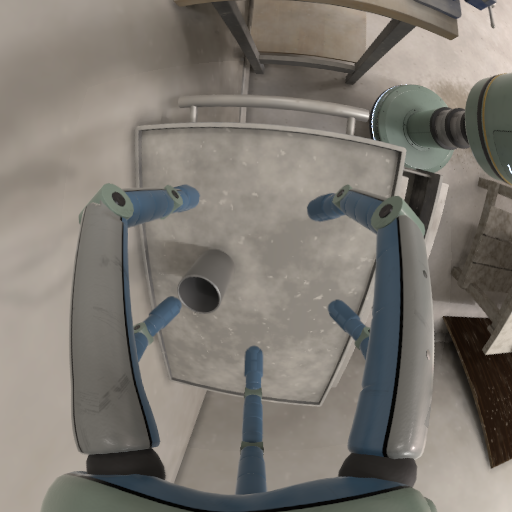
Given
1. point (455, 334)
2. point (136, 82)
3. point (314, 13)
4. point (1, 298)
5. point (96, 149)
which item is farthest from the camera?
point (455, 334)

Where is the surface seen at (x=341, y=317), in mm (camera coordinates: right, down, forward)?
(60, 43, 164)

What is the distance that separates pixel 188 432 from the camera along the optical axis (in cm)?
87.5

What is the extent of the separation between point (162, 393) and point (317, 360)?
45.4cm

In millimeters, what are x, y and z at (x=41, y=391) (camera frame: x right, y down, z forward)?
(-287, 181, 209)

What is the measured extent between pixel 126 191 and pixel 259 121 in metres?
1.30

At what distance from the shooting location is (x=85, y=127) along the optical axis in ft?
0.83

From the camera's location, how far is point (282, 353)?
1.793ft

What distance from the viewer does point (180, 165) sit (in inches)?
15.59

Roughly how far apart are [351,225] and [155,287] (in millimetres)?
421

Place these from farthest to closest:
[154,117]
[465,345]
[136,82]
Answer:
1. [465,345]
2. [154,117]
3. [136,82]

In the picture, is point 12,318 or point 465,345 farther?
point 465,345

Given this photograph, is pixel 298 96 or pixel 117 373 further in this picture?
pixel 298 96

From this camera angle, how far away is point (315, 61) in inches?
32.46

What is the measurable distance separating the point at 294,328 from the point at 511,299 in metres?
1.19

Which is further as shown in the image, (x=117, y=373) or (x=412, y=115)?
(x=412, y=115)

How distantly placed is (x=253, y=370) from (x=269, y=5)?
1.32 m

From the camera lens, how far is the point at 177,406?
0.74 metres

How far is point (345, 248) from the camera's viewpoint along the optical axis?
417 mm

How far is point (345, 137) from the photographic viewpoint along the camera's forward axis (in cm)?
33.0

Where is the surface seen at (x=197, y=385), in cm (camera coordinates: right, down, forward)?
(-17.3, 38.2, 65.3)

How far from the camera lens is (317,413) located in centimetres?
106.3

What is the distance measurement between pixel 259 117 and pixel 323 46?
20.13 inches
